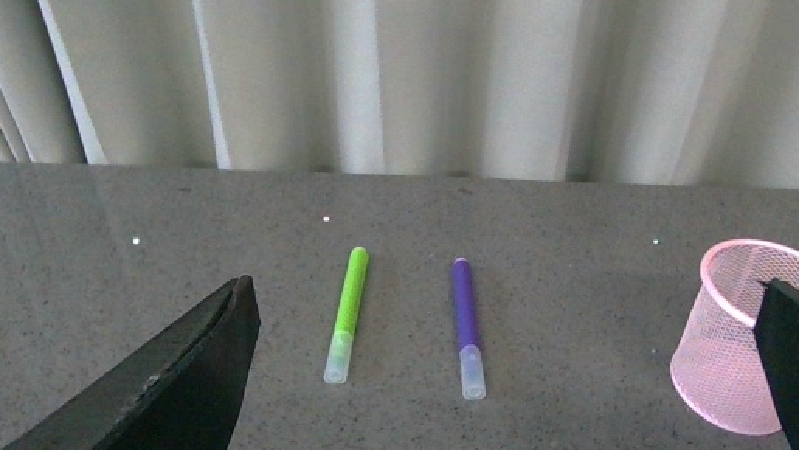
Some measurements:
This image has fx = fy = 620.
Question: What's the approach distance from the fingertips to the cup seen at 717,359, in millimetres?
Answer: 192

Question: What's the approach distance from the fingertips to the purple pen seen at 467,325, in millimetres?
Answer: 267

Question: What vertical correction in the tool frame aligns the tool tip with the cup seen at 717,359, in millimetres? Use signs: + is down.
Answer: 218

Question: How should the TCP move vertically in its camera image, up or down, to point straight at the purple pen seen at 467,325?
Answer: down

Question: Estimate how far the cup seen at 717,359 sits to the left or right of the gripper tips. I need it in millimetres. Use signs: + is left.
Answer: -159

